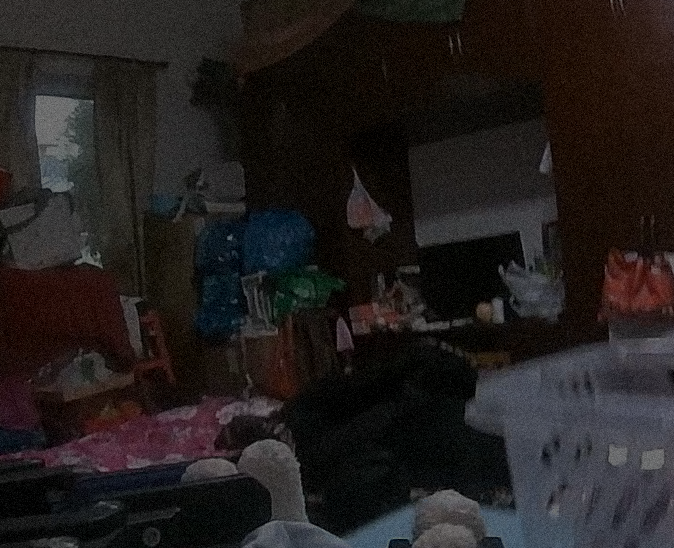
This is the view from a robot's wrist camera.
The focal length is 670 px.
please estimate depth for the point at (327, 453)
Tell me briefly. Maybe 1.33 metres.
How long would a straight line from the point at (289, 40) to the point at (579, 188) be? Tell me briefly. Roughly 1.89 metres.
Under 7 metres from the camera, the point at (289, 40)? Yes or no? Yes.
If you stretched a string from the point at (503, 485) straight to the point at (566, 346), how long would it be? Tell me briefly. Approximately 1.44 metres.
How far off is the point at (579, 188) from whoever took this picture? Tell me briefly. Close to 2.53 metres.
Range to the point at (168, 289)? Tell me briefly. That's 3.71 metres.
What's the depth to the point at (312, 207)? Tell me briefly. Close to 3.54 metres.
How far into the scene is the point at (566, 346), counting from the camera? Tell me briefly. Maybe 2.59 metres.
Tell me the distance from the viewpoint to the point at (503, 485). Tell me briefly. The point at (503, 485) sits about 1.29 metres away.
